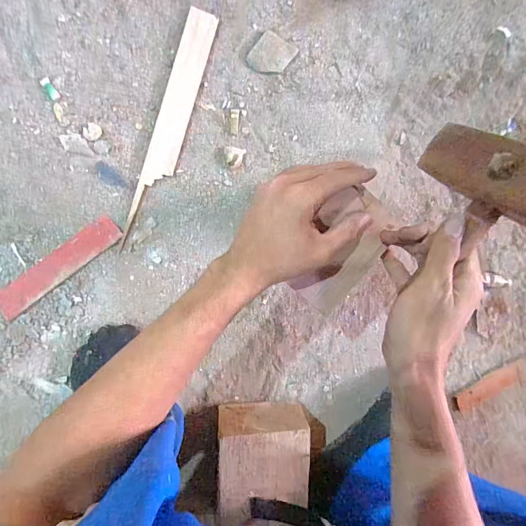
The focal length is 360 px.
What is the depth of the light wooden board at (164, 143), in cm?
46.0
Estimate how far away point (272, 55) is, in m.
0.47
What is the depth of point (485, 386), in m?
0.56
